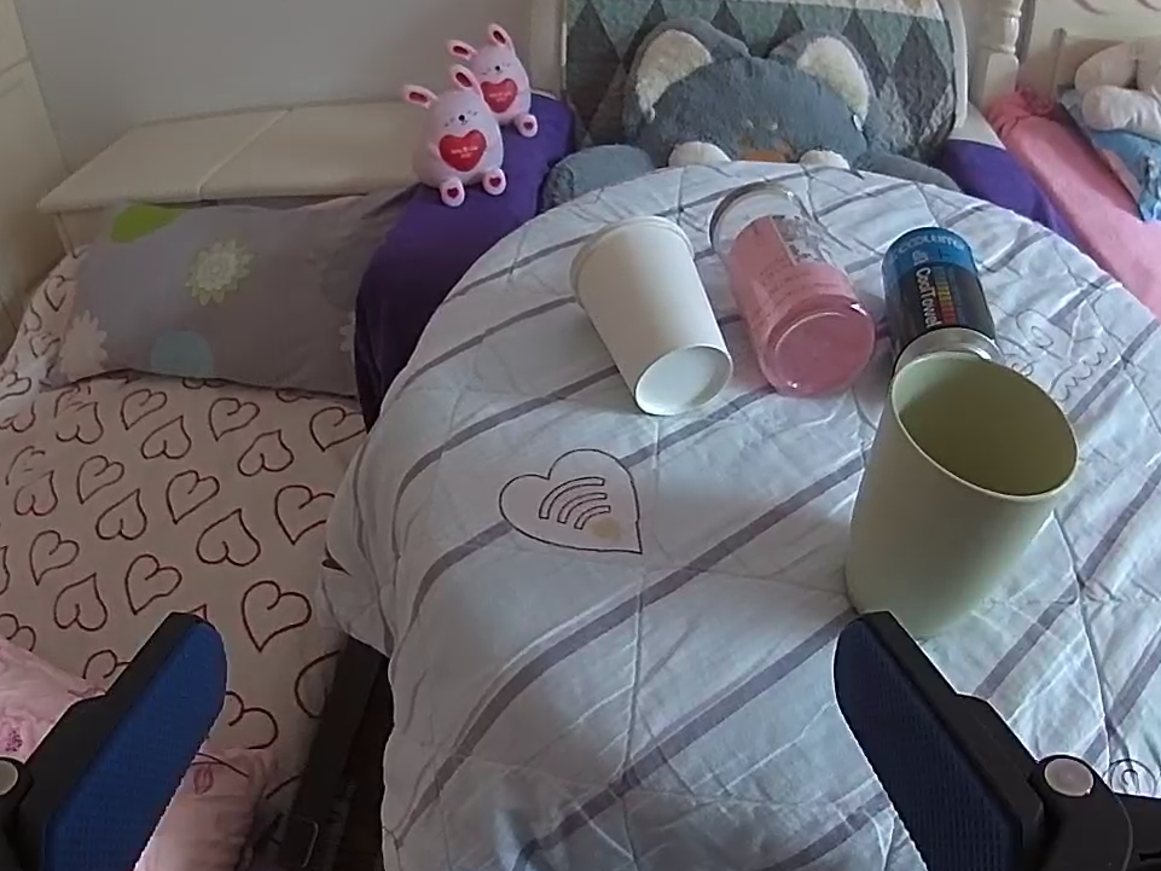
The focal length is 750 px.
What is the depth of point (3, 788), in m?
0.061
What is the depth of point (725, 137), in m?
0.987
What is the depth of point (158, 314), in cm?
108.4
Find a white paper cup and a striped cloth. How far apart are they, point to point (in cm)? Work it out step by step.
White paper cup: at (638, 284), depth ≈ 37.1 cm
Striped cloth: at (604, 601), depth ≈ 30.0 cm
Offset in the image plane ≈ 14.4 cm
Depth offset = 37.1 - 30.0 = 7.1 cm
Distance = sqrt(offset in the image plane^2 + depth offset^2) = sqrt(14.4^2 + 7.1^2) = 16.1 cm
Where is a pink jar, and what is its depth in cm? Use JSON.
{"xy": [813, 334], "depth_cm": 35.8}
